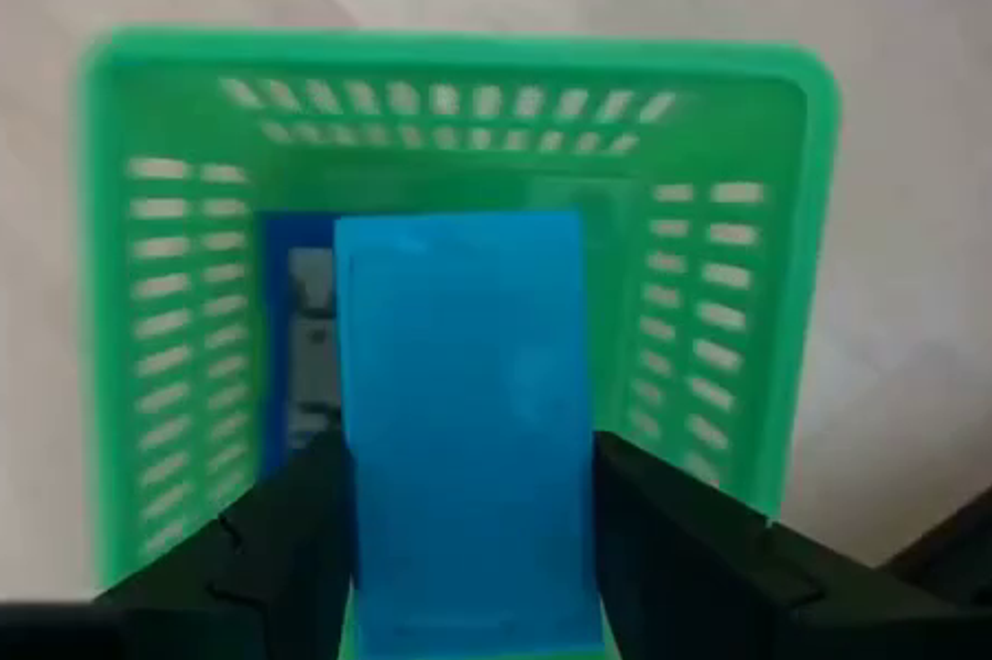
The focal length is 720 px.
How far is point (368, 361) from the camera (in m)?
0.09
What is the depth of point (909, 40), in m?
0.16
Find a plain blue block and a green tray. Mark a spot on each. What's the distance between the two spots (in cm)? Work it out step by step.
Plain blue block: pixel (460, 282), depth ≈ 8.9 cm
Green tray: pixel (665, 137), depth ≈ 12.7 cm
Gap in the image plane ≈ 5.0 cm
Depth gap = 12.7 - 8.9 = 3.8 cm
Distance = sqrt(gap in the image plane^2 + depth gap^2) = sqrt(5.0^2 + 3.8^2) = 6.3 cm
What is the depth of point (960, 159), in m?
0.16
